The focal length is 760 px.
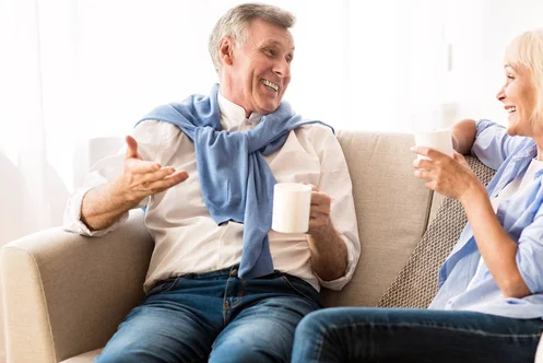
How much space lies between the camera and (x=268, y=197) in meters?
2.07

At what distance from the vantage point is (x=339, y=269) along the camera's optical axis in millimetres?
2074

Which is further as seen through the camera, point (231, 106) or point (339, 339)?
point (231, 106)

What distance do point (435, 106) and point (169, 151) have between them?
7.06 feet

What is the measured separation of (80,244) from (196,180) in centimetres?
37

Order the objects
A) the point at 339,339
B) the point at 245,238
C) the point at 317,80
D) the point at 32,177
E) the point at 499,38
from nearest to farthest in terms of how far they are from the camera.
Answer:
1. the point at 339,339
2. the point at 245,238
3. the point at 32,177
4. the point at 317,80
5. the point at 499,38

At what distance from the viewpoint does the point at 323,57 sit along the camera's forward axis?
3.50m

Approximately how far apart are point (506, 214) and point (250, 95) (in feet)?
2.74

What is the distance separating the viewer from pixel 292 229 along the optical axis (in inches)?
66.0

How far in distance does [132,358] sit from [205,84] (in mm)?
1559

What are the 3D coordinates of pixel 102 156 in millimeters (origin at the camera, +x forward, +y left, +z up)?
(2770, 612, 89)

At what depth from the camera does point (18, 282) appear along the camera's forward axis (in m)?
1.86

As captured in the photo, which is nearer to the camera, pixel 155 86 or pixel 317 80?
pixel 155 86

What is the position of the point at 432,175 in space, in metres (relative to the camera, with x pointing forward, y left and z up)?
(1.76, -0.37, 0.01)

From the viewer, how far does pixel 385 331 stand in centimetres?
151

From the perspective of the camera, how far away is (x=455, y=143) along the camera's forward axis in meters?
2.13

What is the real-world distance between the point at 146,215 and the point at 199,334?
16.6 inches

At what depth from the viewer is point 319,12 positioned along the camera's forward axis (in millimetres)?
3464

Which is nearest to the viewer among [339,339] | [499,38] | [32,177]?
[339,339]

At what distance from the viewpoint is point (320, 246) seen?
2.01 metres

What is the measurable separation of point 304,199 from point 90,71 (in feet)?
4.35

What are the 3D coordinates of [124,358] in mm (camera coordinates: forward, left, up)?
(1696, 326, -390)
